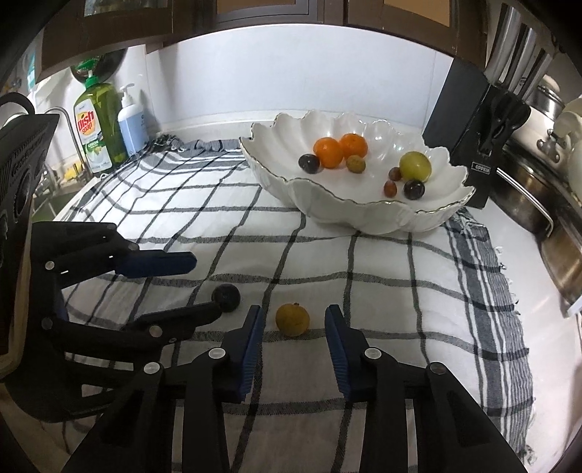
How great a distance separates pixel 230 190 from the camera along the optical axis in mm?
276

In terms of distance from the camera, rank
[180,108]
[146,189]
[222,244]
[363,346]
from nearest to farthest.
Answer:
[363,346] → [222,244] → [146,189] → [180,108]

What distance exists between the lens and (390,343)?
141 millimetres

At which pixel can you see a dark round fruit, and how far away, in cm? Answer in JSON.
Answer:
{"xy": [226, 297], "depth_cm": 15.8}

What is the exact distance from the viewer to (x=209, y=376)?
64mm

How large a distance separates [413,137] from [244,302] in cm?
34.2

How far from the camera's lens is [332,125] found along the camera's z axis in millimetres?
332

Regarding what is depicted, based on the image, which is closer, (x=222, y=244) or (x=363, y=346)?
(x=363, y=346)

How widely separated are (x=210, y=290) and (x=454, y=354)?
0.667ft

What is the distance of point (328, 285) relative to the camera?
177 millimetres

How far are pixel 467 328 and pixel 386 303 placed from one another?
84 millimetres

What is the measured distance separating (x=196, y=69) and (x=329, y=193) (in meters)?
0.414

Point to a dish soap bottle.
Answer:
(96, 131)

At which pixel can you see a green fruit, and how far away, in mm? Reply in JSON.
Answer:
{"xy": [415, 166], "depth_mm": 251}

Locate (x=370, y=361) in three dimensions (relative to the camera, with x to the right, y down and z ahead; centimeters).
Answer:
(2.8, 4.2, 7.3)

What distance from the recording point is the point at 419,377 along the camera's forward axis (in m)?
0.064

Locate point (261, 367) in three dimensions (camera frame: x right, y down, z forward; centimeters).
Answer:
(-2.1, 7.7, 13.2)

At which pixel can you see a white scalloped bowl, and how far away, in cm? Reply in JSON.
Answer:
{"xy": [364, 211], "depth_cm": 15.9}

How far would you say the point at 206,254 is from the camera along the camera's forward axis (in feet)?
0.655

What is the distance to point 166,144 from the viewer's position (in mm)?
384

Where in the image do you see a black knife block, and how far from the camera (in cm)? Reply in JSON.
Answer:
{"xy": [473, 146], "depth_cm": 21.3}

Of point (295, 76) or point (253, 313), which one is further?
point (295, 76)

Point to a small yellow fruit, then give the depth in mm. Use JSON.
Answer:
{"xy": [292, 319], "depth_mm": 141}
